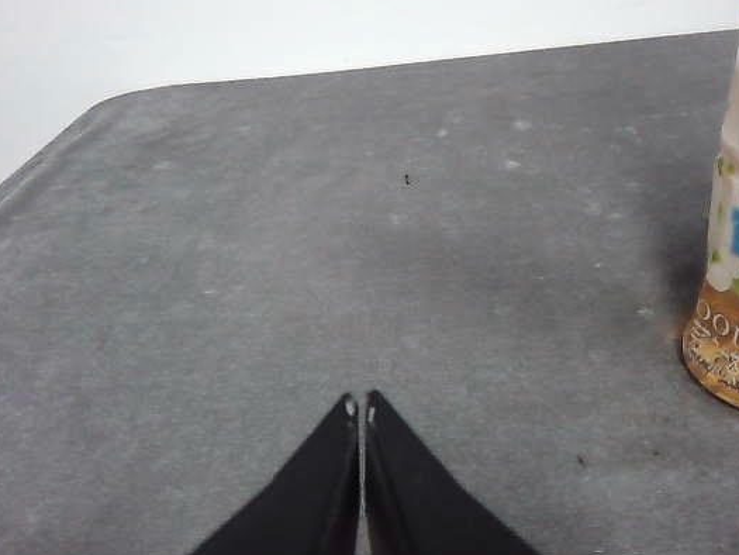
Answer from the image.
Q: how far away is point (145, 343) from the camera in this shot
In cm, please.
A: 34.1 centimetres.
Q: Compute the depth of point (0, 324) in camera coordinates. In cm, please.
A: 37.1 centimetres.
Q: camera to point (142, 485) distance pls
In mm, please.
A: 266 millimetres.
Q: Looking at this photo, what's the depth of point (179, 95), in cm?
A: 69.8 centimetres.
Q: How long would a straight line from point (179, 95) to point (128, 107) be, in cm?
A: 5.5 centimetres.
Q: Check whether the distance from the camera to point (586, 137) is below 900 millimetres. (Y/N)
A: Y.
